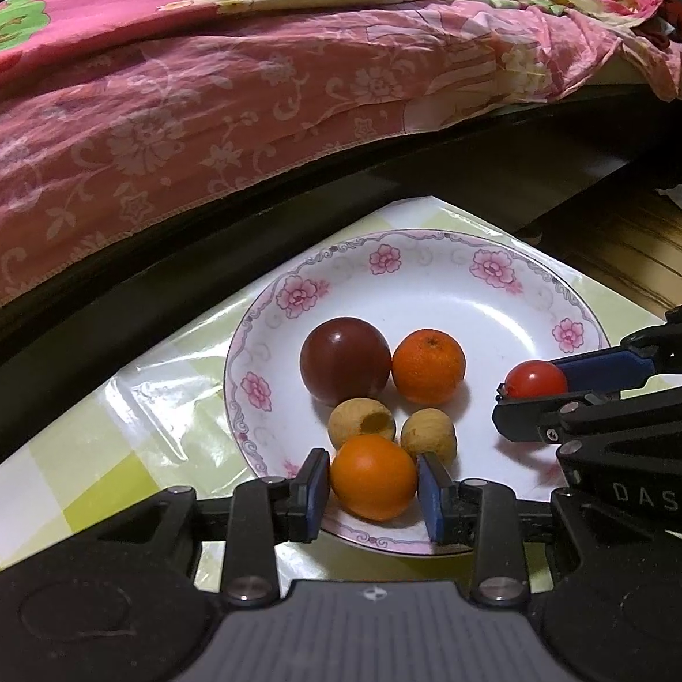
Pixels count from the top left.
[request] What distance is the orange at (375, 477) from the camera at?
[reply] Depth: 0.142 m.
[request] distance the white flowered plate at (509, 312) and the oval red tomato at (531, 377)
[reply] Roughly 0.071 m.
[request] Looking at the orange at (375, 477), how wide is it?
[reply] 0.031 m wide.
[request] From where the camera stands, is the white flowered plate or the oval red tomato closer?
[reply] That's the oval red tomato.
